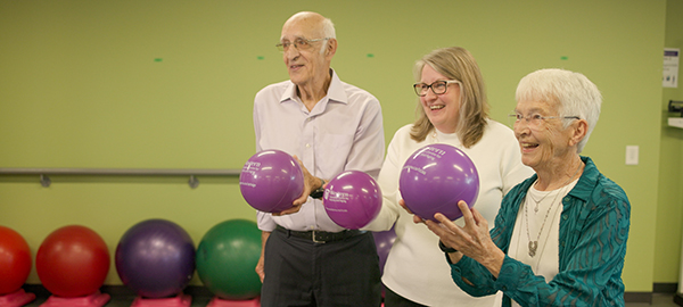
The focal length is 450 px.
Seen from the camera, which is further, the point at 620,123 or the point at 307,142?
the point at 620,123

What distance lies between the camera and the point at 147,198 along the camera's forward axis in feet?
12.8

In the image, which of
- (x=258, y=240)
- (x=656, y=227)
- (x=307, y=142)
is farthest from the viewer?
(x=656, y=227)

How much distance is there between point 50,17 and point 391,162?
352 centimetres

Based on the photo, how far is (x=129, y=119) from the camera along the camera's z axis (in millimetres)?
3877

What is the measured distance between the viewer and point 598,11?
3885 mm

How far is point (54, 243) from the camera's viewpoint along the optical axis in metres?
3.39

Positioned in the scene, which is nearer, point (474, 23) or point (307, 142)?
point (307, 142)

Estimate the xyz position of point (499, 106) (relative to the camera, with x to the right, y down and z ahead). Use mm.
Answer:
(1366, -409, 3926)

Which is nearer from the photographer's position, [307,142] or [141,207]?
[307,142]

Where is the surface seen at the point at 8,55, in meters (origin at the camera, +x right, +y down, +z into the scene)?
(-2.83, -0.84, 3.85)

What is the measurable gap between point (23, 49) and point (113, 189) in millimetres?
1404

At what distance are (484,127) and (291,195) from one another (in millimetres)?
768

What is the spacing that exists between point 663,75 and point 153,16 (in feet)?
14.7

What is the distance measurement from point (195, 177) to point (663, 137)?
13.6 feet

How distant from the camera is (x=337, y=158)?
1959 mm

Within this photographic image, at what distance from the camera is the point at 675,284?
13.6 ft

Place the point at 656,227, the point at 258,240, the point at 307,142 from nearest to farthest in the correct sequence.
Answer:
the point at 307,142 → the point at 258,240 → the point at 656,227

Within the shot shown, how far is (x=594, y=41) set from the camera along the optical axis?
390 centimetres

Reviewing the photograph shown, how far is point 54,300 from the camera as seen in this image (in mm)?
3457

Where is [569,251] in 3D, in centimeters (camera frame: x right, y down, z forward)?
(60, 26, 119)

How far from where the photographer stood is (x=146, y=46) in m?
3.86

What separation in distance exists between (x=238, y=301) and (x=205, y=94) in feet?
5.69
